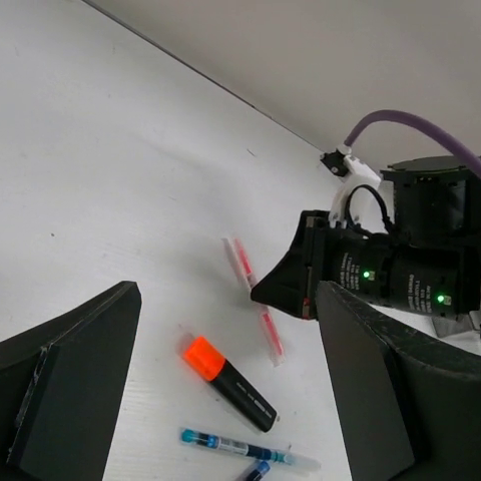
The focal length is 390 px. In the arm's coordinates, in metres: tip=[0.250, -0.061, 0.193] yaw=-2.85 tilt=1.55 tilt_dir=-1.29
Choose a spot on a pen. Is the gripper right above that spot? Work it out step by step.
Pen: pixel (193, 438)
Going straight down, the gripper lands at: (75, 405)
Offset right in the picture ≈ 0.093 m
Offset up in the picture ≈ -0.010 m
Picture right, in the arm's axes = (cos(yaw), sin(yaw)) = (cos(-2.85), sin(-2.85)) = (-0.958, -0.287)
Picture up, in the arm's axes = (-sin(yaw), cos(yaw)) = (0.287, -0.958)
Move = offset right · picture right + offset up · picture up = 0.093 · (-0.958, -0.287) + (-0.010) · (0.287, -0.958) = (-0.092, -0.017) m
Goal = tip + move = (0.250, -0.061) + (-0.092, -0.017) = (0.158, -0.078) m
Distance to move = √((-0.092)² + (-0.017)²) = 0.094 m
Lined up (within 0.02 m)? 0.094 ≥ 0.02, so no
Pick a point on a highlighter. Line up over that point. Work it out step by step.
Highlighter: pixel (202, 356)
Going straight down, the gripper lands at: (75, 405)
Offset right in the picture ≈ 0.091 m
Offset up in the picture ≈ 0.053 m
Picture right, in the arm's axes = (cos(yaw), sin(yaw)) = (cos(-2.85), sin(-2.85)) = (-0.958, -0.287)
Picture up, in the arm's axes = (-sin(yaw), cos(yaw)) = (0.287, -0.958)
Move = offset right · picture right + offset up · picture up = 0.091 · (-0.958, -0.287) + 0.053 · (0.287, -0.958) = (-0.072, -0.077) m
Goal = tip + move = (0.250, -0.061) + (-0.072, -0.077) = (0.178, -0.138) m
Distance to move = √((-0.072)² + (-0.077)²) = 0.105 m
Lined up to begin with (within 0.02 m)? 0.105 ≥ 0.02, so no
